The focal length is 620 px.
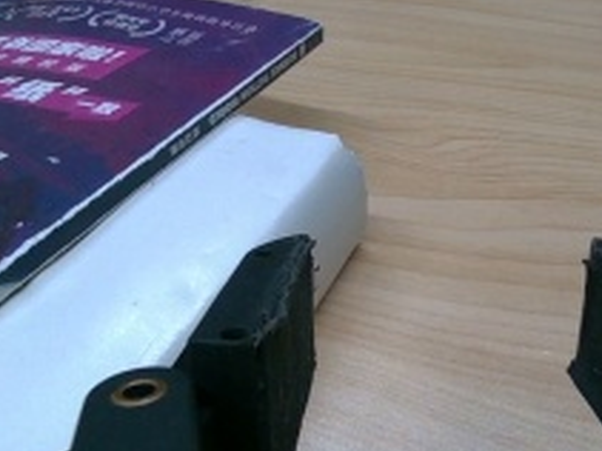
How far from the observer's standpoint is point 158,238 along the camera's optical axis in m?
0.148

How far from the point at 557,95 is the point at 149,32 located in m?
0.163

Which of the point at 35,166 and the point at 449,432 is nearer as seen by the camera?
the point at 449,432

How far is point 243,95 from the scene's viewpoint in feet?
0.620

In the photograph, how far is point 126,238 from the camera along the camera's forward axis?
14.9 cm

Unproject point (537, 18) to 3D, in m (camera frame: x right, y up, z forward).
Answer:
(0.124, 0.109, 0.317)

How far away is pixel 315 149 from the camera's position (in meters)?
0.170

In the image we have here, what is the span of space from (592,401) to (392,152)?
0.154m

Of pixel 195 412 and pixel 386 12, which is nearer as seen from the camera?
pixel 195 412

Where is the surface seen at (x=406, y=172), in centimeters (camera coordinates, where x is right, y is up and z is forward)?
(3.9, 1.9, 22.4)

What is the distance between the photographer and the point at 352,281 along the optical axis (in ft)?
0.605

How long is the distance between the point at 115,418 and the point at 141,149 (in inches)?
4.24

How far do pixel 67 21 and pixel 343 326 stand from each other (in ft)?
0.490

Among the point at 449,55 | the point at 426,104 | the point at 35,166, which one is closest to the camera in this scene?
the point at 35,166

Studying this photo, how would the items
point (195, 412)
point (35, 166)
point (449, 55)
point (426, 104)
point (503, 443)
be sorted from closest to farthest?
point (195, 412) → point (503, 443) → point (35, 166) → point (426, 104) → point (449, 55)

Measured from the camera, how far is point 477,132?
23.9 centimetres

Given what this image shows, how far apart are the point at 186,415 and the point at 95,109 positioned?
13.4cm

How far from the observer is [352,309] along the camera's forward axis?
6.91 inches

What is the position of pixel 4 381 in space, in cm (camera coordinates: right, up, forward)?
(-5.4, -2.9, 12.2)

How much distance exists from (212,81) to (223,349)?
5.20 inches

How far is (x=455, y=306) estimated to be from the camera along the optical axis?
6.73 inches

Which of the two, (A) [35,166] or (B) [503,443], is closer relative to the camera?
(B) [503,443]

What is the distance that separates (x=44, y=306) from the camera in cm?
13.5
